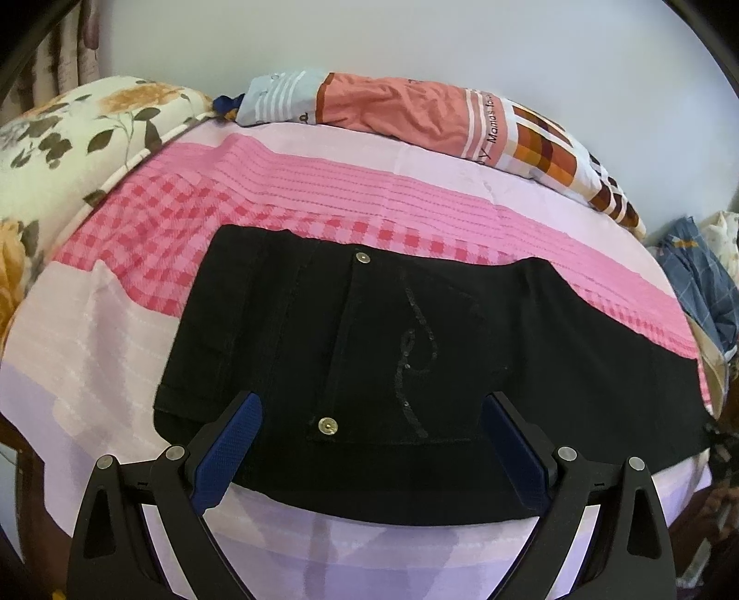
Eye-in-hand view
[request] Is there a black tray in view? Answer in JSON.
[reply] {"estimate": false}
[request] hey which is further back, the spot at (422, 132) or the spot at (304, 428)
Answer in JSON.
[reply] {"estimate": "spot at (422, 132)"}
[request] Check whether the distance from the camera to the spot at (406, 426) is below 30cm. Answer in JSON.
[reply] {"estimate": true}
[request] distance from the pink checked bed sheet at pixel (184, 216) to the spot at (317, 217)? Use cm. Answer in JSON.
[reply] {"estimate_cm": 14.4}
